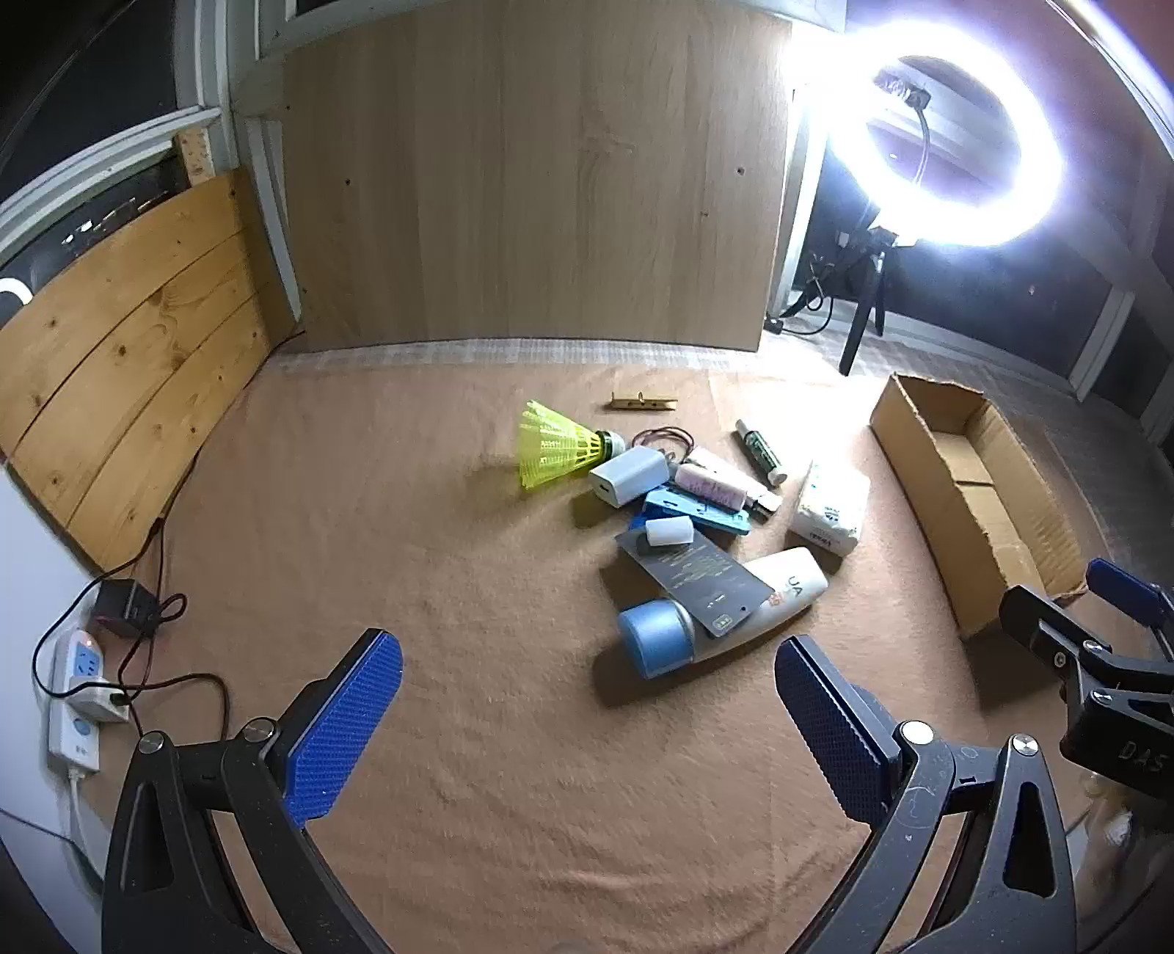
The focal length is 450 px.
Compare the blue clip seen at column 662, row 501 with the tan cloth: which one is closer to the camera?
=> It looks like the tan cloth is nearer.
The blue cap seen at column 654, row 630 is how far from the camera (inches)? Round it.
=> I'd estimate 9 inches.
Would a 0.7 inches slot accommodate the blue cap seen at column 654, row 630 widthwise?
=> no
